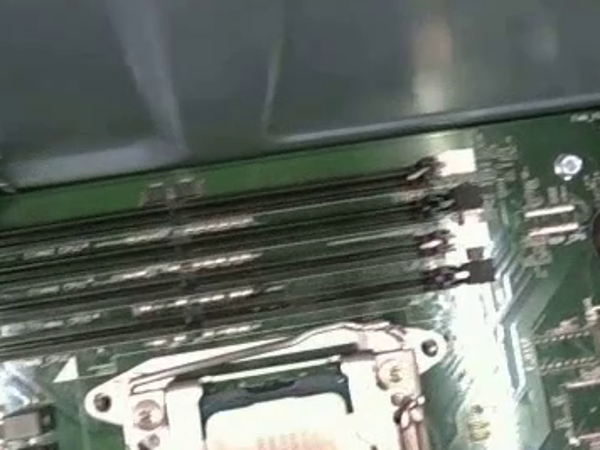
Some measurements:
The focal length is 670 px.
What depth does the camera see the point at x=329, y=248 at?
Close to 194 millimetres.
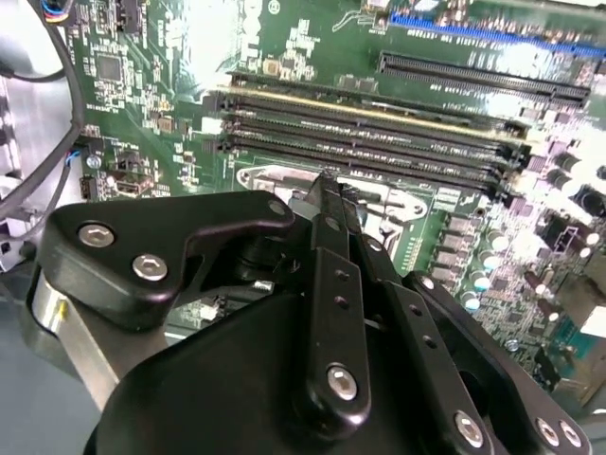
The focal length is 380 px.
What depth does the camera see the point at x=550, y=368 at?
Close to 218 millimetres.
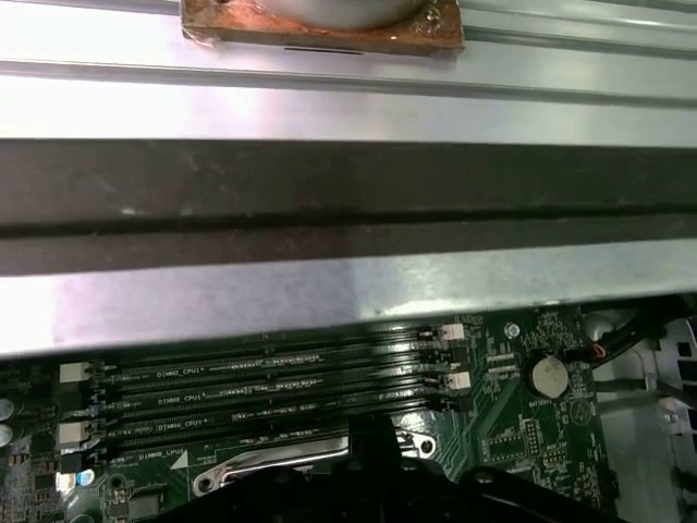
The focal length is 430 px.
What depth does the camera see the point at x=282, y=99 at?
Close to 231 millimetres.
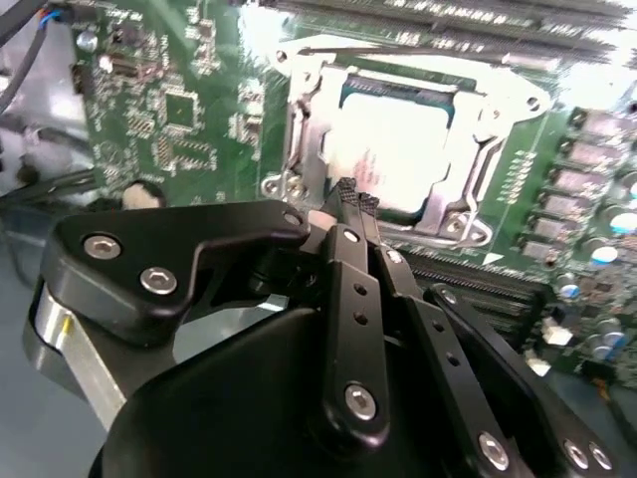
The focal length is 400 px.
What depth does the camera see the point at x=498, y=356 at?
Close to 100 millimetres.
